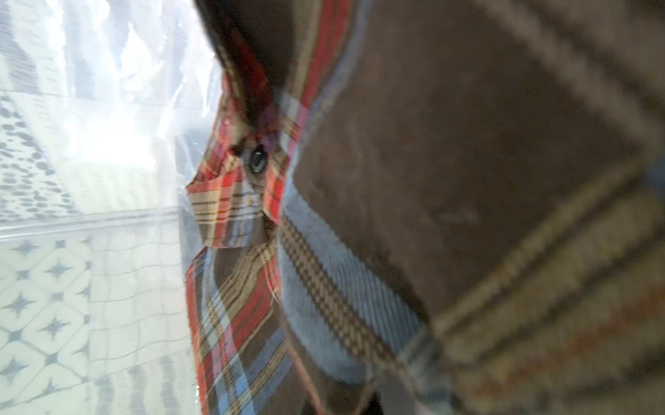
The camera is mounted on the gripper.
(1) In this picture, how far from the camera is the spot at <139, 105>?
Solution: 44.7 centimeters
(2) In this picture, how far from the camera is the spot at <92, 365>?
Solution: 58.3 centimeters
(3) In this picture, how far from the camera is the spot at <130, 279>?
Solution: 67.3 centimeters
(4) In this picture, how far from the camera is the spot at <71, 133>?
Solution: 45.6 centimeters
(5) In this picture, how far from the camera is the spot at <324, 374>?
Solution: 6.8 centimeters
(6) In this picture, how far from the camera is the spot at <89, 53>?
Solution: 35.8 centimeters
